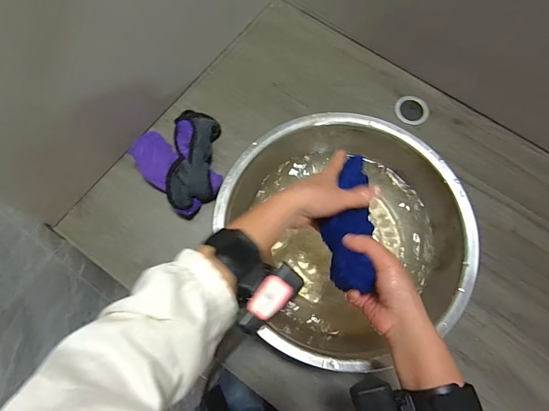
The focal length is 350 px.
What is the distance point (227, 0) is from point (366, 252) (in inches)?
19.48

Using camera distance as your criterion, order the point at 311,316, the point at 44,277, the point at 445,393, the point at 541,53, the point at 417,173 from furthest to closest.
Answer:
the point at 44,277
the point at 541,53
the point at 417,173
the point at 311,316
the point at 445,393

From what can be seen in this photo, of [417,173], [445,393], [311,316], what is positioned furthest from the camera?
[417,173]

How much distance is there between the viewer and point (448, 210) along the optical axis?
483mm

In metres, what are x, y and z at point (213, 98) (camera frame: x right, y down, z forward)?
(-0.107, -0.189, 0.615)

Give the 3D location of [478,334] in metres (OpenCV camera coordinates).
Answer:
(0.294, 0.186, 0.502)

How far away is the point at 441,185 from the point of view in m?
0.492

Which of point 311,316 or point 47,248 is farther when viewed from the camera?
point 47,248

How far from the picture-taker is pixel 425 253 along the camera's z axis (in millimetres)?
503

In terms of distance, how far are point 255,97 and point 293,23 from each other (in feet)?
0.502

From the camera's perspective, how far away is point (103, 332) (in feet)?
0.786

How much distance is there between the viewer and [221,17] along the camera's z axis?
598 millimetres

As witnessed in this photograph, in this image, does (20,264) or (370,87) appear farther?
(20,264)

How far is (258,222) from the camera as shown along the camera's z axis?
0.322 meters

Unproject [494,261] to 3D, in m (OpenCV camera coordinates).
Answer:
(0.340, 0.088, 0.540)

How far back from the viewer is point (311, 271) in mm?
507

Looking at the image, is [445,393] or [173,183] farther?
[173,183]

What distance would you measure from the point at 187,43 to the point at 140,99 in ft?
0.404

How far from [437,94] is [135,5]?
0.510m

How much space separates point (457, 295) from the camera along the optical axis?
43.6 centimetres

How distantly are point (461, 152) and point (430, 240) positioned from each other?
0.212 meters

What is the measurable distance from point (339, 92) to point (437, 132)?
18.8 centimetres

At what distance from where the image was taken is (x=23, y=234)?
1.253m
